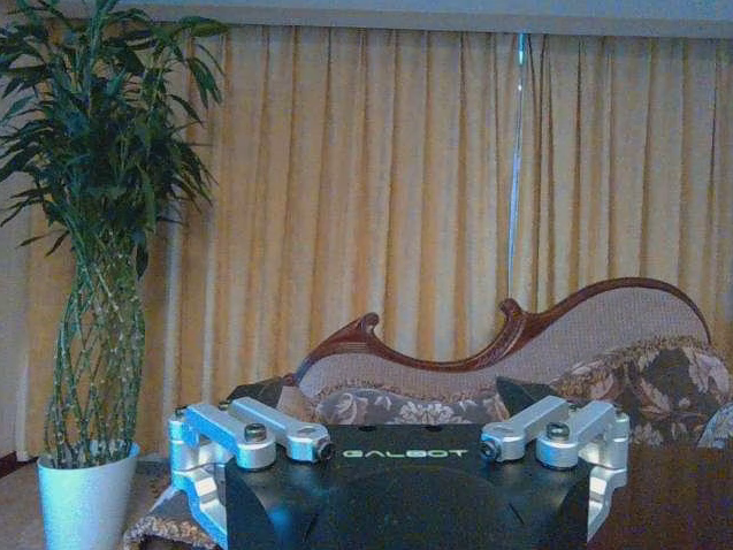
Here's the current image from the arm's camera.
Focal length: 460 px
- what is distance of the point at <674, 396> to the camera
Report lengths in cm.
= 147
- quick check: the point at <326, 233> or the point at <108, 96> closer to cam?
= point at <108, 96>
- Could you check if the point at <710, 37> is closer to the camera than 110 cm?
= No.
- How far away does the point at <216, 384> sit from the point where this was shot in cm?
= 231
- From the point at <108, 96>, how far is the point at <710, 37> in cm?
= 282
